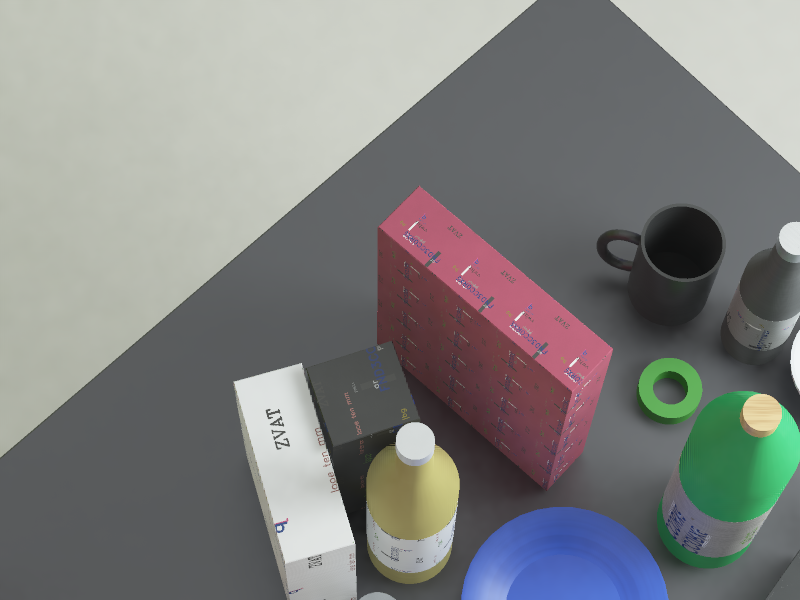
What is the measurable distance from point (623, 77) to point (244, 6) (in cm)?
106.8

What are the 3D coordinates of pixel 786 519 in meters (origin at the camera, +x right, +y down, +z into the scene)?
(0.346, 0.197, 1.995)

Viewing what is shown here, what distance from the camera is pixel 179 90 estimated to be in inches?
120.52

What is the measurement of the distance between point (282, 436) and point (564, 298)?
1.240 feet

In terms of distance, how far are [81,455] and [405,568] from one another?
0.319 metres

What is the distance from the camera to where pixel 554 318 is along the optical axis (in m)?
1.765

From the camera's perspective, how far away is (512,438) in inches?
77.04

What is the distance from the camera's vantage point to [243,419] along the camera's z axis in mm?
1818

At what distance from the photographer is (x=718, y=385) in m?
2.040

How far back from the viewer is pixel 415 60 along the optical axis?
3082mm

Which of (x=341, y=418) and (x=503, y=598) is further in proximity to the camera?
(x=503, y=598)

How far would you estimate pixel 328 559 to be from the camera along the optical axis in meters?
1.797

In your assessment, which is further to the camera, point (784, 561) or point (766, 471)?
point (784, 561)

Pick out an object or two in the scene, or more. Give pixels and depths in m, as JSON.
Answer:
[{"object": "bottle", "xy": [411, 506], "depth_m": 1.777}, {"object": "mug", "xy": [676, 254], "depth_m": 2.082}]

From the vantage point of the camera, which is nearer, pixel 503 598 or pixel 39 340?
pixel 503 598

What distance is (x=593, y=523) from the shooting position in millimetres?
1974

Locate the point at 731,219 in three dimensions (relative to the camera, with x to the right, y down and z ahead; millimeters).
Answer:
(312, -76, 2100)

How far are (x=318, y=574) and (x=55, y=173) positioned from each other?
130.9 centimetres
